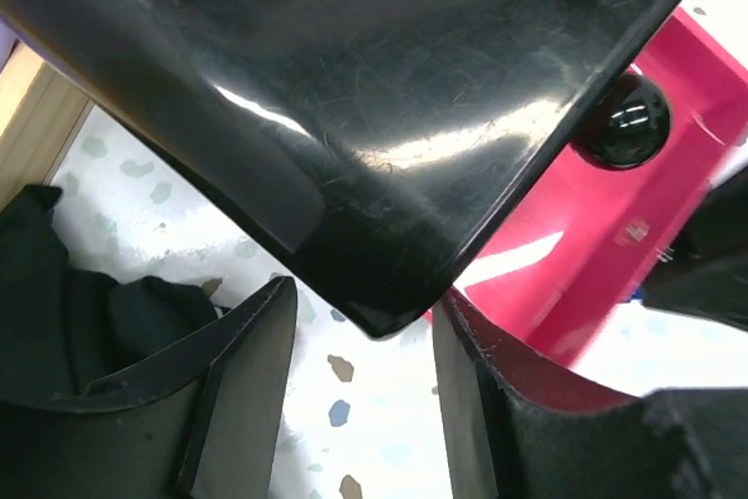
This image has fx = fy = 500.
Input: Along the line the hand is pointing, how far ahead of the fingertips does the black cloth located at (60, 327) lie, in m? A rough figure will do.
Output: ~0.03 m.
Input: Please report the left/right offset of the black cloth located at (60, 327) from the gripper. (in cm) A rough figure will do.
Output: Left by 14 cm.
